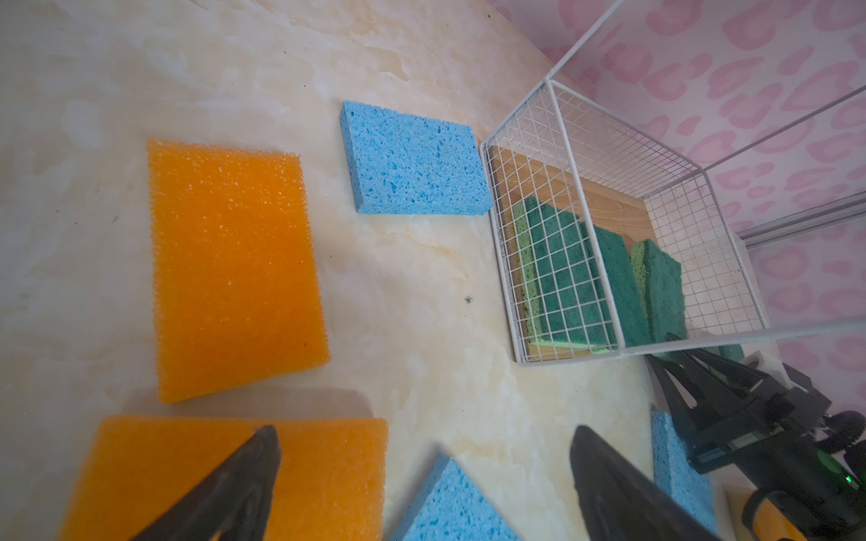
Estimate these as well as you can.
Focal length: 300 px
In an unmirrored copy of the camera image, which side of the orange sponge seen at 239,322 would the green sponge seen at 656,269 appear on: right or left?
Right
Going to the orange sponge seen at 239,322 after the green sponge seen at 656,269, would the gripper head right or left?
Left
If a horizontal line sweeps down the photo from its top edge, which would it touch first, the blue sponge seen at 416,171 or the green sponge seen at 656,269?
The blue sponge
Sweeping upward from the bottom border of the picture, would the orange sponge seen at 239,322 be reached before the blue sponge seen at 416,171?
Yes
